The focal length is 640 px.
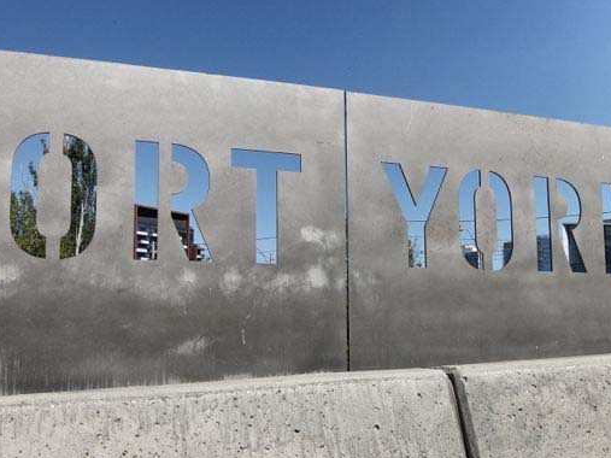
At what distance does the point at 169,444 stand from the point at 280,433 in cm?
41

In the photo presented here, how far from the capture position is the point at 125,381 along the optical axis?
3122mm

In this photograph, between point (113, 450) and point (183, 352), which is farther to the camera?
point (183, 352)

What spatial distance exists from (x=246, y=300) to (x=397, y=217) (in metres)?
1.01

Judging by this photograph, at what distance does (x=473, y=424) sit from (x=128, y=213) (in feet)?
6.22

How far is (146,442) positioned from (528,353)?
255 centimetres

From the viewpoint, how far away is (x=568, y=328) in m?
4.05

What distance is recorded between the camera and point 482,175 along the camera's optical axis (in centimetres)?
396

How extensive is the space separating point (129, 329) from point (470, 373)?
1.63 m

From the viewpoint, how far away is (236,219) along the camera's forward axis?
3.39 m

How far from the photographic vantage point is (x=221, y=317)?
10.9ft

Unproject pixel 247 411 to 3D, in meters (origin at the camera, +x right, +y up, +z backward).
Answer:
(-0.21, -0.70, -2.44)

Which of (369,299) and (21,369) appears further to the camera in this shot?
(369,299)

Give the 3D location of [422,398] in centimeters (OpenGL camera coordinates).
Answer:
(50, -72, -266)

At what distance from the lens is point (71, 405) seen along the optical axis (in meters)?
2.31

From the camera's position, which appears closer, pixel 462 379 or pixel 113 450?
pixel 113 450

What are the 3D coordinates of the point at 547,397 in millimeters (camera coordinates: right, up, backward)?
(1106, -768, -2791)

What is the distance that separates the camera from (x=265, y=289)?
11.2 ft

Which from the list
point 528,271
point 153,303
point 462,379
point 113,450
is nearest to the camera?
point 113,450

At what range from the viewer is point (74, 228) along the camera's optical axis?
3204mm

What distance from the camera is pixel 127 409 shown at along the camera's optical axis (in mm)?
2336

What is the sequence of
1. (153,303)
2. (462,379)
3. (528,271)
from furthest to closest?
(528,271) → (153,303) → (462,379)

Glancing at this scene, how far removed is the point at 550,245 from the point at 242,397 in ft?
8.23
